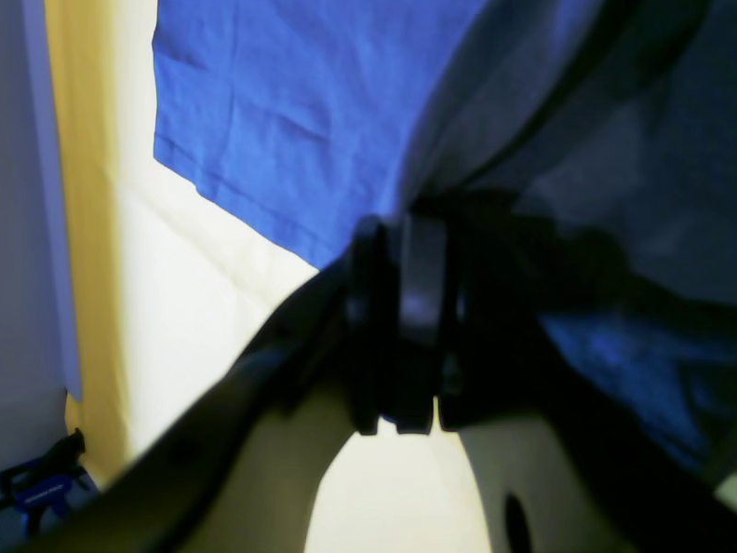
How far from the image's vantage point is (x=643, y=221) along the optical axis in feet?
0.414

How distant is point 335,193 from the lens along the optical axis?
0.787 feet

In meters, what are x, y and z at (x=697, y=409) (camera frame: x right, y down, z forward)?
(0.086, 0.035, 0.125)

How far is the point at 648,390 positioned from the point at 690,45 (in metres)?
0.086

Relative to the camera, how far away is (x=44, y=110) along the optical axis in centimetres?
56.0

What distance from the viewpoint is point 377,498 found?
0.242 meters

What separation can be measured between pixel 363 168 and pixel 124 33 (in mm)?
261

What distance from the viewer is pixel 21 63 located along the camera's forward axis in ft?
1.748

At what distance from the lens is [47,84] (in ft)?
1.795

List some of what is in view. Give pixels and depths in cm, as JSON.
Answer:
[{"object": "T-shirt", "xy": [261, 93], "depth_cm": 26.8}]

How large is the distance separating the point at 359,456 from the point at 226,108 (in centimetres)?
20.4

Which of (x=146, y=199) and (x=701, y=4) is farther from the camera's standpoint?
(x=146, y=199)

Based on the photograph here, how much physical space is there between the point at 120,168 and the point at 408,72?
327mm

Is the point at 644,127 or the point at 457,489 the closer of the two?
the point at 644,127

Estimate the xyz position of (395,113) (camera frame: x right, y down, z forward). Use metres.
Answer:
(0.011, -0.065, 0.204)

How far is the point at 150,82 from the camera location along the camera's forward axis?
362 millimetres

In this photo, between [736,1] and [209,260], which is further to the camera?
[209,260]

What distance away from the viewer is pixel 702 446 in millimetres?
126
